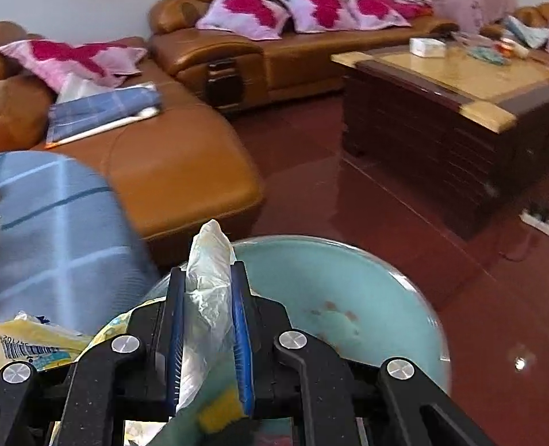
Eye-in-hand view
What's the camera depth reading for the point at (98, 226)? Reply in plain English.
It's roughly 29 centimeters from the lens.
which is nearer, the point at (284, 188) or the point at (52, 1)
Reply in plain English.
The point at (284, 188) is the nearer one.
Tell me the distance between the point at (234, 108) and the point at (330, 53). Reply in plain English.
~67 centimeters
